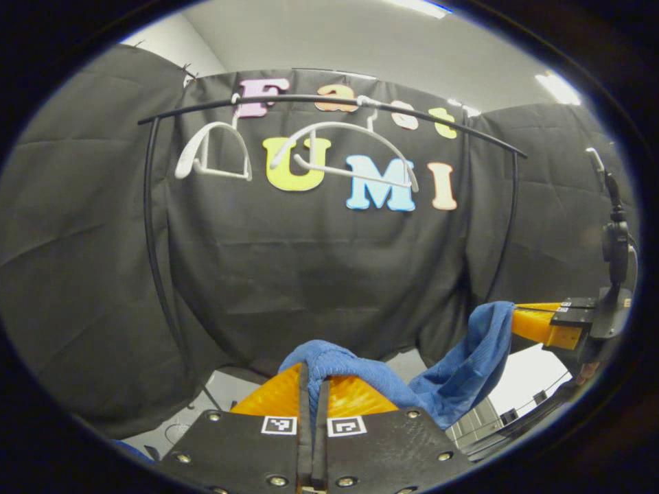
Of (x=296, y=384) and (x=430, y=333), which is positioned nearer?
(x=296, y=384)

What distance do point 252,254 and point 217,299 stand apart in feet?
1.176

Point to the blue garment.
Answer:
(457, 374)

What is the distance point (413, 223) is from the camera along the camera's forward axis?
3.561ft

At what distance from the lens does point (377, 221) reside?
1.056m

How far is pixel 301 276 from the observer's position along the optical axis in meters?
1.053

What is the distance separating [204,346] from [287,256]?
2.966 feet

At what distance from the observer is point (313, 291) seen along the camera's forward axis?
1.071 m

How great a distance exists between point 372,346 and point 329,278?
24.24 inches

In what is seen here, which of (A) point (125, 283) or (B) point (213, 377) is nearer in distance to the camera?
(A) point (125, 283)

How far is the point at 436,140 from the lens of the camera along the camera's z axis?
35.38 inches

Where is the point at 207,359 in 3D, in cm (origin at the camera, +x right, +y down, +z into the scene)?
(-79.6, 85.9, 111.0)

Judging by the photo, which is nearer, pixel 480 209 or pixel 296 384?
pixel 296 384

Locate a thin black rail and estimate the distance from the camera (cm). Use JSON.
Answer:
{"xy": [318, 99], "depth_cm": 34.2}

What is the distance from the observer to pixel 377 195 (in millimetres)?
1046

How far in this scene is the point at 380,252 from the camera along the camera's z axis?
1.084m

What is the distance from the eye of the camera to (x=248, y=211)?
98.1 centimetres

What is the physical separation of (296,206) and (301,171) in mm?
205

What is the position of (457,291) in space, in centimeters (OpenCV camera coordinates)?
(84.9, 32.3, 124.2)
